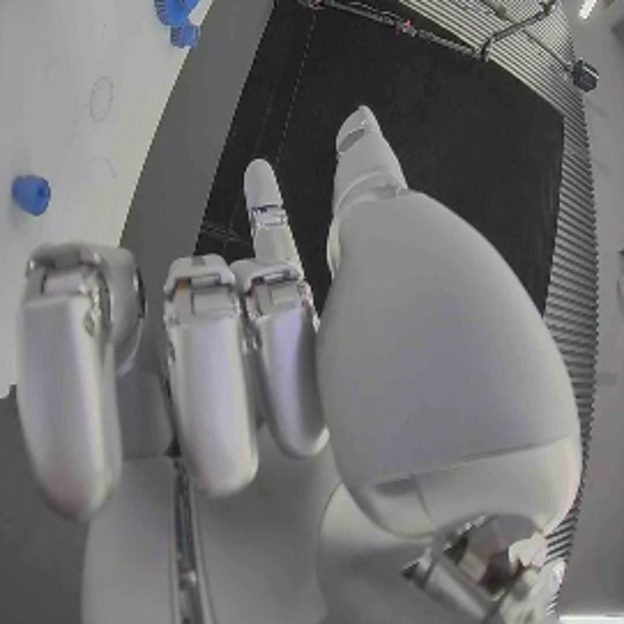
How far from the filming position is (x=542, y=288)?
109.1 centimetres

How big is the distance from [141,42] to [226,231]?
2.229 ft

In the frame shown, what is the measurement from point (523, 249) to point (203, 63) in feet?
4.047

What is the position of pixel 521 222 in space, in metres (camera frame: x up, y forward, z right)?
(0.256, 1.034, 0.836)

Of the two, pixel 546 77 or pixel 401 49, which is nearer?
pixel 401 49

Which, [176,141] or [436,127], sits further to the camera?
[436,127]

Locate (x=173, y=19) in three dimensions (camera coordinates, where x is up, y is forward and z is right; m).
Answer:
(0.168, 0.178, -0.112)

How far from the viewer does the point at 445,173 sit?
949 mm

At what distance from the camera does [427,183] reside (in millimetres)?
938

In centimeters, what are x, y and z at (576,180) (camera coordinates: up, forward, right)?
(49.5, 120.7, 142.1)

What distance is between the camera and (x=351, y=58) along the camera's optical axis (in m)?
0.847

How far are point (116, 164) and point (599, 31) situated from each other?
3.250 metres

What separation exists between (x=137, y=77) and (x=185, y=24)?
0.194 feet

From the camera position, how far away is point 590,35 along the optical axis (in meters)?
1.331

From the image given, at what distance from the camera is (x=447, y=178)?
95.2 centimetres

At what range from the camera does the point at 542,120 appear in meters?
1.000

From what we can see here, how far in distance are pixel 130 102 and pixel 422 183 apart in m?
0.930

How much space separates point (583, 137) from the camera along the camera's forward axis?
1.219 meters

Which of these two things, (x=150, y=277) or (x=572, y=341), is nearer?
(x=150, y=277)

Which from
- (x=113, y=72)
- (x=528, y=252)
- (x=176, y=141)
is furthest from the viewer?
(x=528, y=252)

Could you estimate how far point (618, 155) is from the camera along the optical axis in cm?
130.6

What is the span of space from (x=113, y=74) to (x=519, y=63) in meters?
1.723

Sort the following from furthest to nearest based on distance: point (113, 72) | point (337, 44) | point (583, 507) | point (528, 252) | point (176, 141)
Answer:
point (583, 507)
point (528, 252)
point (337, 44)
point (176, 141)
point (113, 72)
